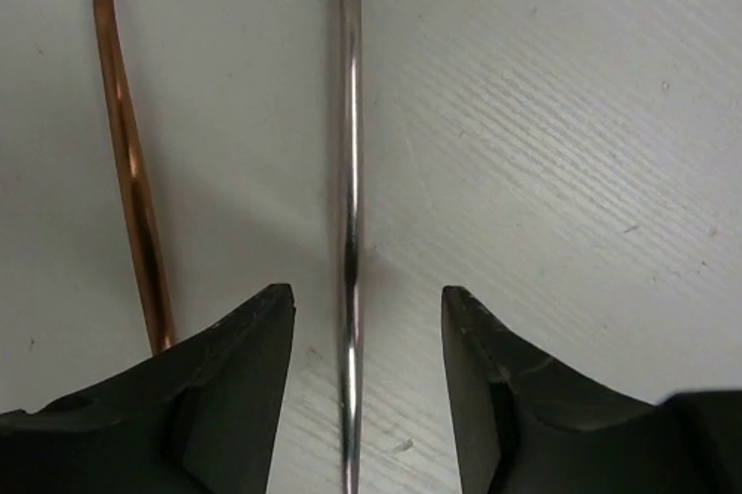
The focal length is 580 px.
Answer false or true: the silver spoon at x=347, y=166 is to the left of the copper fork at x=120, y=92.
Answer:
false
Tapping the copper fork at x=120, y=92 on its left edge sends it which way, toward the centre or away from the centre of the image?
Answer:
toward the centre
